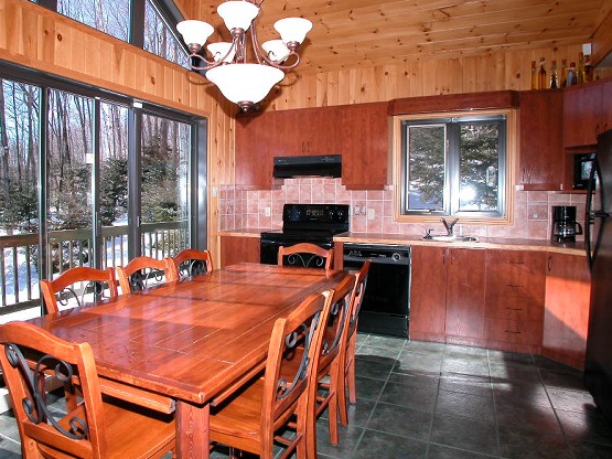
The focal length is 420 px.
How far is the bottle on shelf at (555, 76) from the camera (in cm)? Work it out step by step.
Edge pixels: (554, 60), (554, 88)
Real size ≈ 24.6 cm
Size in pixels = 88 - 60 = 28 px
Depth = focal length · real size / size in pixels = 420 · 24.6 / 28 = 369.0 cm
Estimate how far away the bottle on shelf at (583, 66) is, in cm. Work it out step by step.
Edge pixels: (582, 52), (580, 83)
Real size ≈ 25.7 cm
Size in pixels = √((582 - 580)² + (83 - 52)²) = 31 px
Depth = focal length · real size / size in pixels = 420 · 25.7 / 31 = 348.2 cm
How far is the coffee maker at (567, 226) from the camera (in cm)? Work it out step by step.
Edge pixels: (567, 205), (567, 243)
Real size ≈ 31.1 cm
Size in pixels = 243 - 205 = 38 px
Depth = focal length · real size / size in pixels = 420 · 31.1 / 38 = 343.7 cm
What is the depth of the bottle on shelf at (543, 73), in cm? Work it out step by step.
Edge pixels: (542, 57), (542, 89)
Real size ≈ 27.7 cm
Size in pixels = 89 - 57 = 32 px
Depth = focal length · real size / size in pixels = 420 · 27.7 / 32 = 363.6 cm
